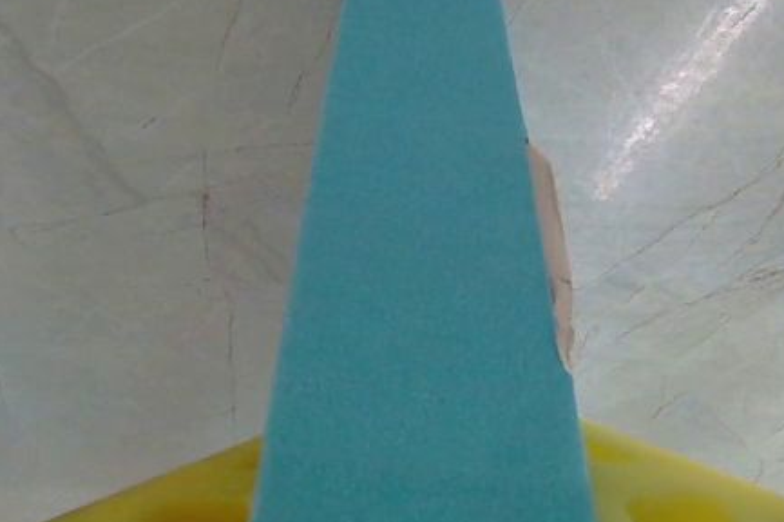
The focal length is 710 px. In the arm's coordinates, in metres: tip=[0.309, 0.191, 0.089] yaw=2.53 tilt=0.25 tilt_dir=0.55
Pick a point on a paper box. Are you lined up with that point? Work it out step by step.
Paper box: pixel (419, 350)
Spot straight below the gripper: (464, 120)
Error right in the picture: about -0.001 m
Error up in the picture: about 0.031 m (as if seen from straight overhead; perspective puts the point's pixel below the landing spot)
Picture right, in the arm's axes = (cos(yaw), sin(yaw)) = (cos(2.53), sin(2.53)) = (-0.819, 0.574)
Picture up, in the arm's axes = (-sin(yaw), cos(yaw)) = (-0.574, -0.819)
Move = error right * picture right + error up * picture up = -0.001 * (-0.819, 0.574) + 0.031 * (-0.574, -0.819) = (-0.017, -0.026) m
Goal = tip + move = (0.309, 0.191) + (-0.017, -0.026) = (0.292, 0.165) m
Distance to move = sqrt((-0.017)^2 + (-0.026)^2) = 0.031 m
Lined up (within 0.02 m)? 0.031 >= 0.02, so no
